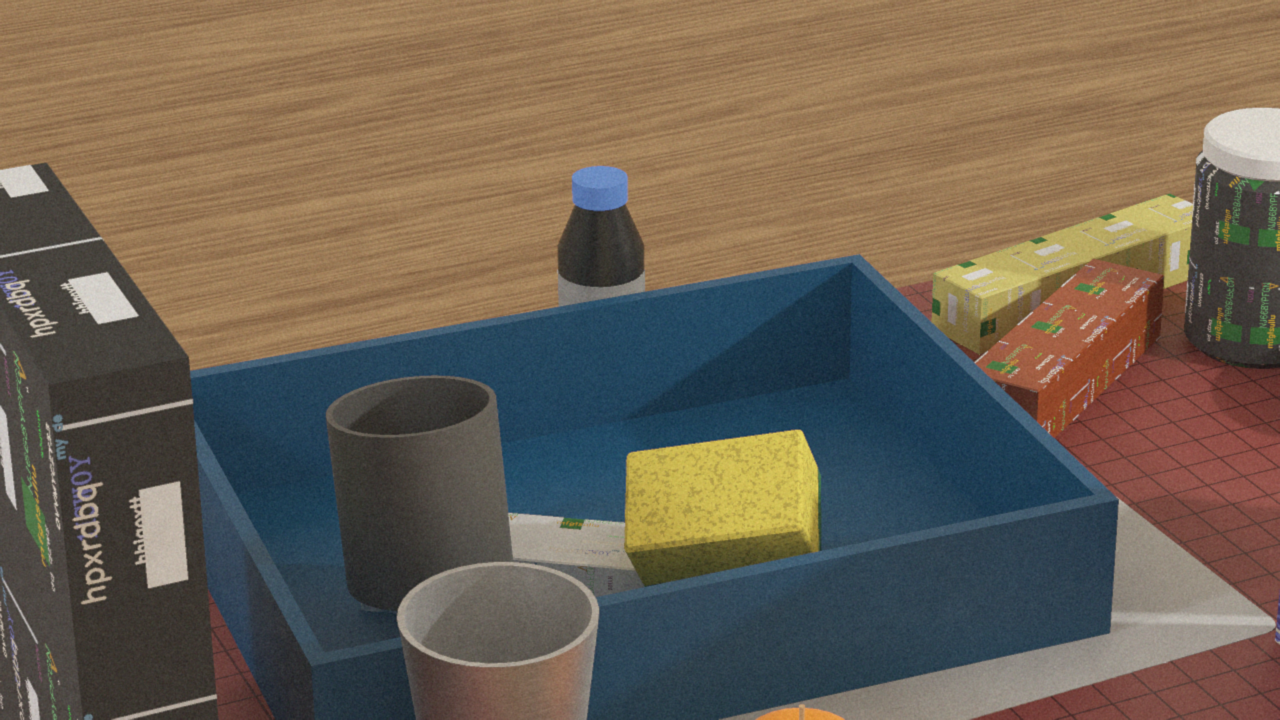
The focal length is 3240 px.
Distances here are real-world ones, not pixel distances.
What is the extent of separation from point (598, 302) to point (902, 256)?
216.1 centimetres

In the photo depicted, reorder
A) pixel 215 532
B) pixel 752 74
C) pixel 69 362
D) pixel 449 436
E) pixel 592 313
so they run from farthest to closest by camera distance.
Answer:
pixel 752 74 > pixel 592 313 > pixel 215 532 > pixel 449 436 > pixel 69 362

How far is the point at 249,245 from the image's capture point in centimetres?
392.9

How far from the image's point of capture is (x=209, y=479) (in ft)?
5.177

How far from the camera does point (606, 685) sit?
148.8 centimetres

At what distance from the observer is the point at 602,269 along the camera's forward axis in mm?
1751

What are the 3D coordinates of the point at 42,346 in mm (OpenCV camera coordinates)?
(-224, -5, 1214)

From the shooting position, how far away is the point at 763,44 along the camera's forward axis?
4.508 m

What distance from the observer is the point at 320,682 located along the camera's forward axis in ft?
4.695

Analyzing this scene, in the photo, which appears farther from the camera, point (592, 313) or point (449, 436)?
point (592, 313)

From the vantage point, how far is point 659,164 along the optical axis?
4.137 metres

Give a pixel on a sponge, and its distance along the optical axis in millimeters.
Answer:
(721,506), 1532 millimeters

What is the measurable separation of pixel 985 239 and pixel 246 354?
2.989 ft

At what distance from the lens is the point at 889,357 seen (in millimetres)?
1765

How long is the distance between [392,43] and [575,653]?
126.71 inches

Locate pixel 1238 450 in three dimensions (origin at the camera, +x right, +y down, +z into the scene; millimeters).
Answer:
(323, 49, 1752)

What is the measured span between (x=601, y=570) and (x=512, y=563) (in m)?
0.142

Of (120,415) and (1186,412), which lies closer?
(120,415)
